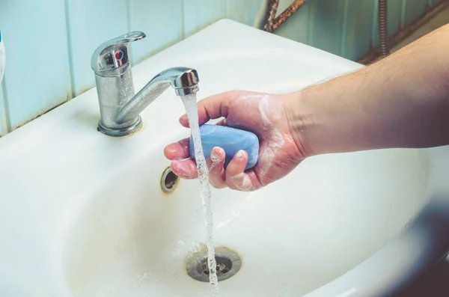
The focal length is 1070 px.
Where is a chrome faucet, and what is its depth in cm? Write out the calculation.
Position in the image: (123, 86)
Edges: (96, 92), (197, 74)
Size in the image = √((197 - 96)² + (92 - 74)²) = 103 px
Actual size ≈ 11.6 cm
Depth = focal length × actual size / size in the image = 1070 × 11.6 / 103 = 120.5 cm
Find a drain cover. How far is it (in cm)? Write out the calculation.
Position in the image: (222, 262)
Edges: (187, 267), (241, 261)
Size in the image = √((241 - 187)² + (267 - 261)²) = 54 px
Actual size ≈ 6.6 cm
Depth = focal length × actual size / size in the image = 1070 × 6.6 / 54 = 130.8 cm
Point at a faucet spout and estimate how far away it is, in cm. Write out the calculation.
Position in the image: (157, 88)
Edges: (115, 116), (195, 70)
Size in the image = √((195 - 115)² + (116 - 70)²) = 92 px
Actual size ≈ 9.9 cm
Depth = focal length × actual size / size in the image = 1070 × 9.9 / 92 = 115.1 cm
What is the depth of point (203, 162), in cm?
118.6
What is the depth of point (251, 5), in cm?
158.0
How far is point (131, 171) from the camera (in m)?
1.233
